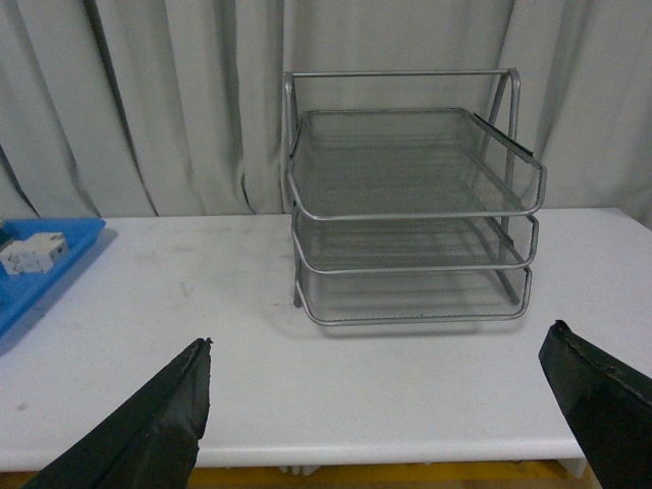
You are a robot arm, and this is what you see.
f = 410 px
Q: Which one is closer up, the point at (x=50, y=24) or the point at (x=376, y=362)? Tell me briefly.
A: The point at (x=376, y=362).
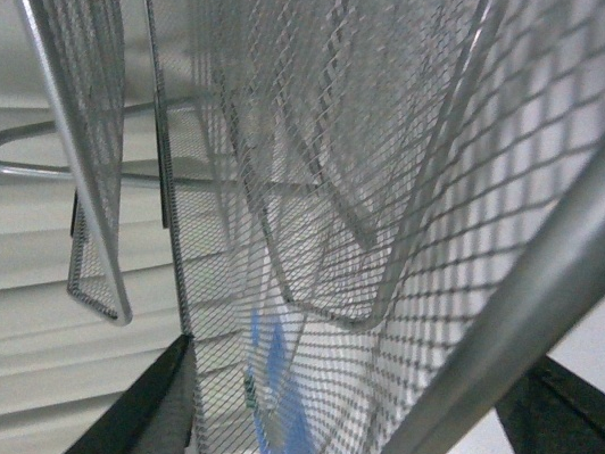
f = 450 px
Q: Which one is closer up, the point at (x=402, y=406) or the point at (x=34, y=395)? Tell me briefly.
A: The point at (x=402, y=406).
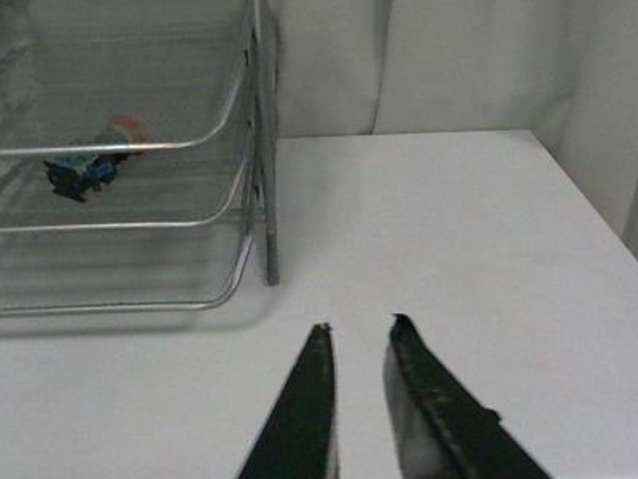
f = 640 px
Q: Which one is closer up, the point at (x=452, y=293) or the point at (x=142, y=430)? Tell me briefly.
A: The point at (x=142, y=430).
